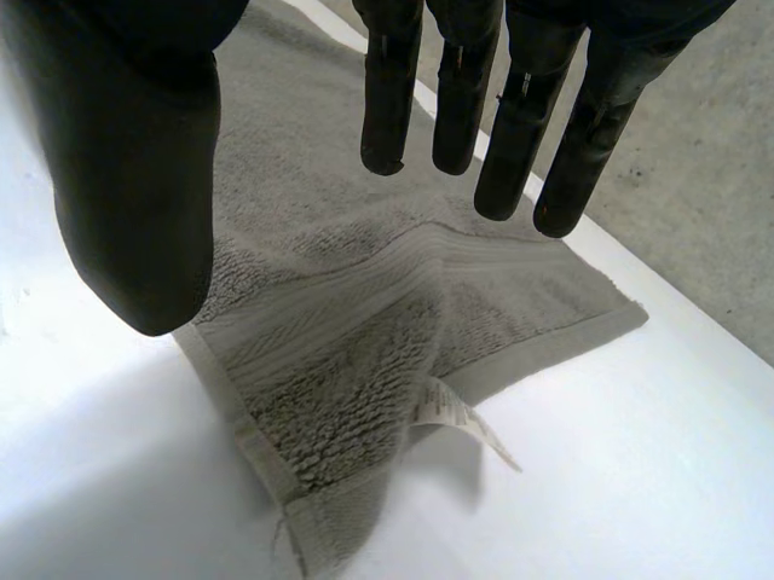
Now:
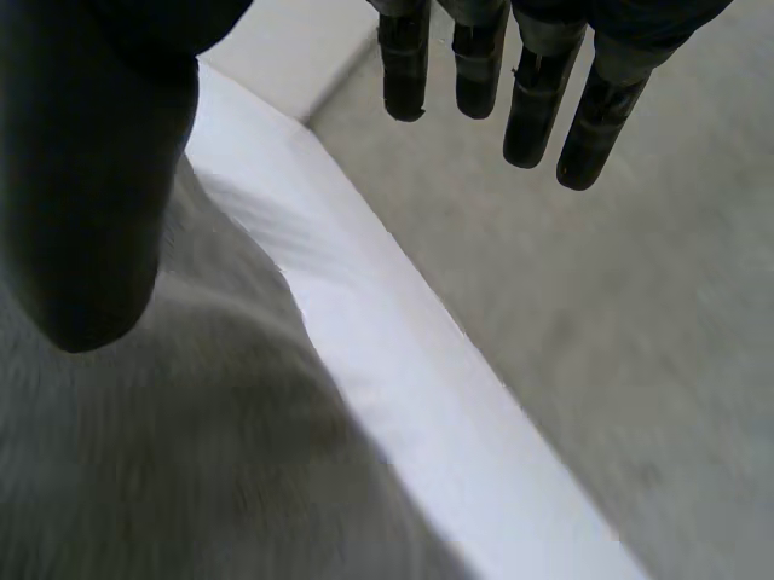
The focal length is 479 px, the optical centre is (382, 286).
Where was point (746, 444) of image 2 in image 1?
[719, 118]
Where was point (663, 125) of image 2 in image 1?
out of view
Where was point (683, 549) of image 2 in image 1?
[671, 229]
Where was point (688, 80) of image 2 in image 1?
out of view
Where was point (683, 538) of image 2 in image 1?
[671, 220]
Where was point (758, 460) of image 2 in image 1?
[731, 129]
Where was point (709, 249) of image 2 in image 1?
out of view
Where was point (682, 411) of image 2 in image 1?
[659, 108]
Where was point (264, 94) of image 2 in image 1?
out of view
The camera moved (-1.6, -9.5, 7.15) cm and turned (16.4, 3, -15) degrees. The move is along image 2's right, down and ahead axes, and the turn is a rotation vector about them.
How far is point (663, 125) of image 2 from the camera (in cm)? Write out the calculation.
Match in image 1: out of view, so can't triangulate
Depth by eye ~ 57.3 cm
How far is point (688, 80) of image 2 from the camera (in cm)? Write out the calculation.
Match in image 1: out of view, so can't triangulate
Depth by eye ~ 56.4 cm
